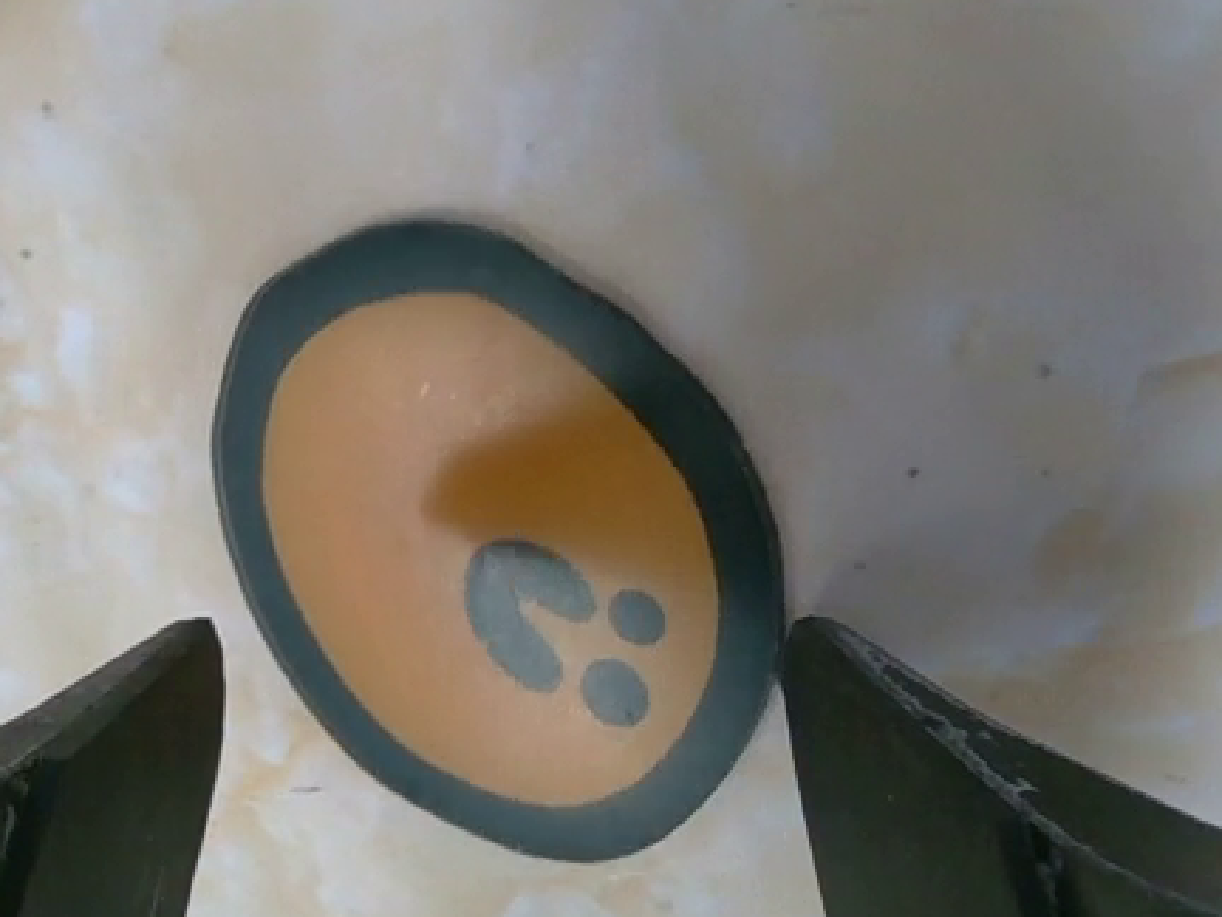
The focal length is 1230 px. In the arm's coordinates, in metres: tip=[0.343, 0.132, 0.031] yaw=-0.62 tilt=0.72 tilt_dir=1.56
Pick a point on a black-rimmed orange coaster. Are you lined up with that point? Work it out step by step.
Black-rimmed orange coaster: at (499, 530)
Spot straight below the gripper: (566, 594)
Error right in the image ≈ -0.010 m
Error up in the image ≈ 0.007 m
Image right, in the arm's axes = (cos(yaw), sin(yaw)) = (cos(-0.62), sin(-0.62)) = (0.814, -0.581)
Image up, in the arm's axes = (-sin(yaw), cos(yaw)) = (0.581, 0.814)
Move = error right × image right + error up × image up = -0.010 × (0.814, -0.581) + 0.007 × (0.581, 0.814) = (-0.004, 0.012) m
Target = tip + move = (0.343, 0.132) + (-0.004, 0.012) = (0.339, 0.144) m
Distance to move = √((-0.004)² + 0.012²) = 0.013 m
Lined up (within 0.02 m)? 0.013 < 0.02, so yes
